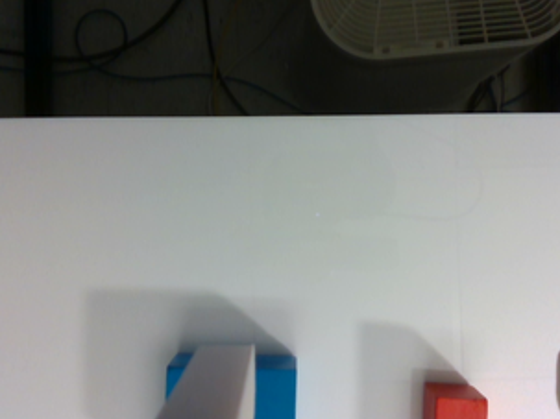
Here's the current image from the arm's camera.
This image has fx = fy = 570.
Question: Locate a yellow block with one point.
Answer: I can't spot any yellow block.

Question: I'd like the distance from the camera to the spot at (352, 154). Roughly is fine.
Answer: The picture puts the spot at (352, 154) at a depth of 331 mm.

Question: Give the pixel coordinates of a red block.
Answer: (455, 410)

